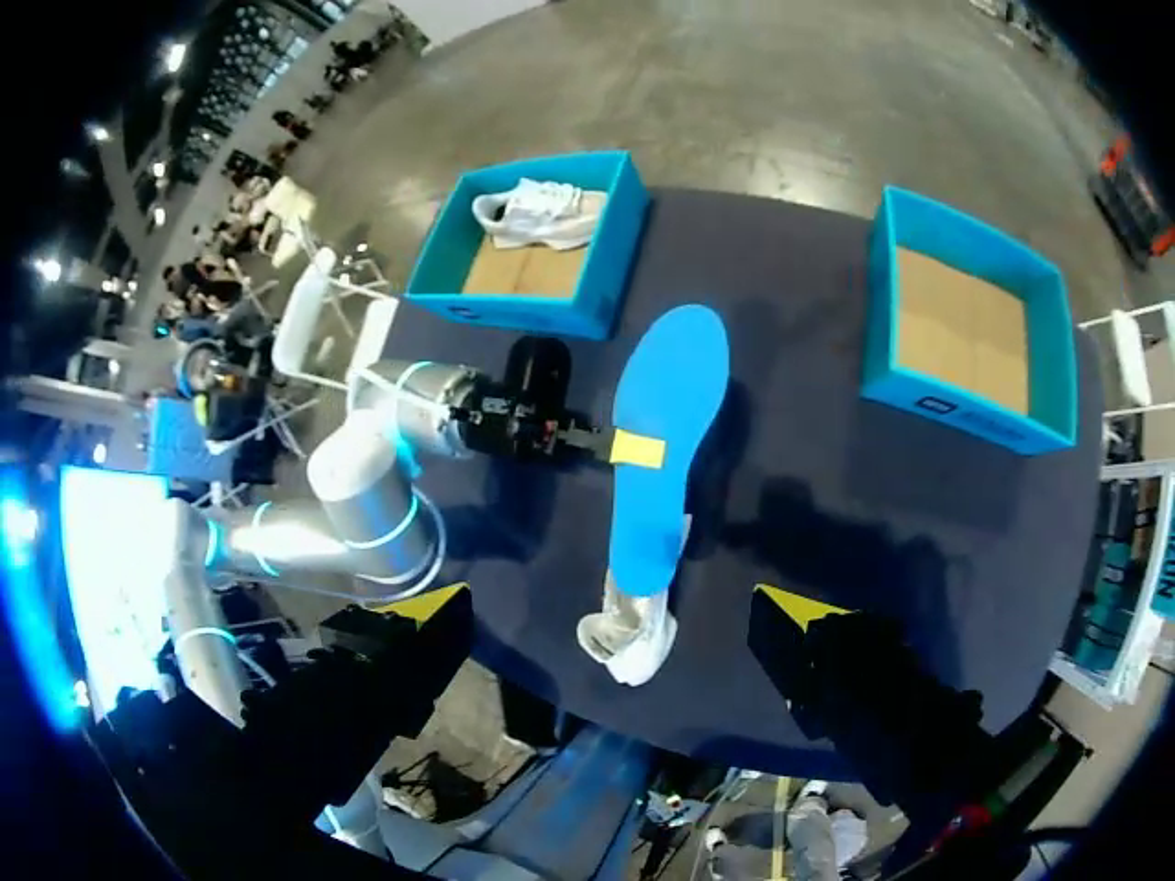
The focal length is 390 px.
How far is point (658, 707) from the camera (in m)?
0.534
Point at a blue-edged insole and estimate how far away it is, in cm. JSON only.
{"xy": [671, 390], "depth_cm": 30.9}
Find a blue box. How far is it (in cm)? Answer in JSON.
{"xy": [584, 316], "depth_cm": 52.5}
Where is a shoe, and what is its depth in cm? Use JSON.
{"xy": [557, 215], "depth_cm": 57.2}
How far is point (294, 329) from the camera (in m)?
1.092
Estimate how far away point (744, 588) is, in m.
0.517
